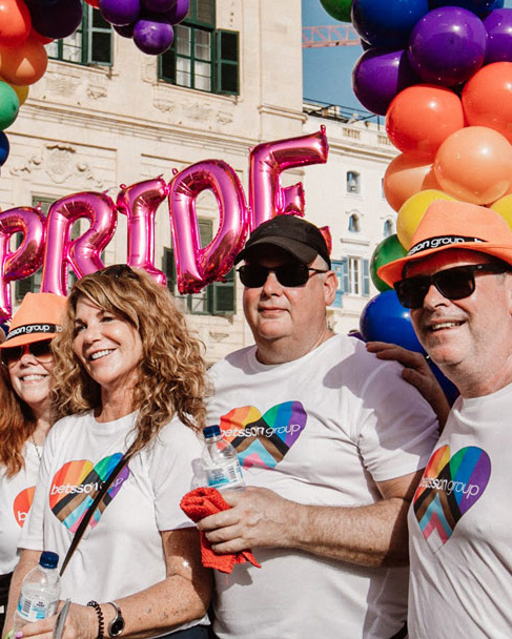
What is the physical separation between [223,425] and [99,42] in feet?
50.5

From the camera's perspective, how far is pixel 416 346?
425cm

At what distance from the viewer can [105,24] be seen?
669 inches

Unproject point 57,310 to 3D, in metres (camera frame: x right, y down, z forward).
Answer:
(-0.81, -0.04, 3.61)

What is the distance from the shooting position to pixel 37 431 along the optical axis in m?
3.47

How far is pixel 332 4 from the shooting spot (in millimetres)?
4933

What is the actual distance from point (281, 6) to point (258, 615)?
59.8 ft

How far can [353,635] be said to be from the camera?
8.76 feet

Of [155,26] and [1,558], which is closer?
[1,558]

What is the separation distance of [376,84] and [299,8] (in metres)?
16.1

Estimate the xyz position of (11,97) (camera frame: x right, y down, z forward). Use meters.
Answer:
(-1.93, -1.75, 6.88)

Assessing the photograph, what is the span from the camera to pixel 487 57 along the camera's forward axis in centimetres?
435

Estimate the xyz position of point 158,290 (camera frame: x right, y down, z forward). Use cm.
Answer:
(-33, -10, 302)

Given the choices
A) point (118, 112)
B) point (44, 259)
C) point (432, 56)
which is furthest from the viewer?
point (118, 112)

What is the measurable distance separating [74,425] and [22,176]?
550 inches

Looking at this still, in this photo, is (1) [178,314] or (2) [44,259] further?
(2) [44,259]

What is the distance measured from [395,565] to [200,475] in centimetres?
64

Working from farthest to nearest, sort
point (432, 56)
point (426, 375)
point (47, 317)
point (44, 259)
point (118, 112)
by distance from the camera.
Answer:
1. point (118, 112)
2. point (44, 259)
3. point (432, 56)
4. point (47, 317)
5. point (426, 375)

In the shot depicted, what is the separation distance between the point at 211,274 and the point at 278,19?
13.7 metres

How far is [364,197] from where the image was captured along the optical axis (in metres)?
31.4

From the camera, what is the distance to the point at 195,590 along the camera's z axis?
2.62 metres

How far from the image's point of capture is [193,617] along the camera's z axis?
8.60ft

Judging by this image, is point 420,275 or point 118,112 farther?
point 118,112
